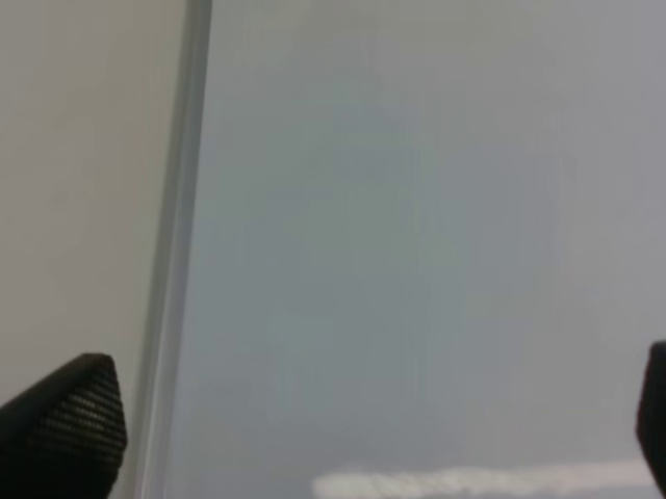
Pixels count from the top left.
[request] Quick check: how far is pixel (67,427) from pixel (453,276)? Give it in inches.
[reply] about 13.2 inches
[request] Given 40 inches, is pixel (630,48) nearer the camera than that? (yes/no)
[reply] yes
[request] What distance separates pixel (453,276) from the camera? Give it in inches.
[reply] about 16.3 inches
[request] Does pixel (67,427) appear deeper in the image than pixel (546,228)? (yes/no)
[reply] no
[request] Compute the depth of pixel (169,179) in camera coordinates. Give it in inches.
[reply] about 18.5 inches
[request] Kindly provide the distance between pixel (630,48) and pixel (169,179). Give it in inches.
[reply] about 14.2 inches
[request] Pixel (517,274) closer than 10 inches to the lens? (yes/no)
[reply] no
[request] distance from camera to pixel (227,217)? Give it in inches.
[reply] about 17.5 inches
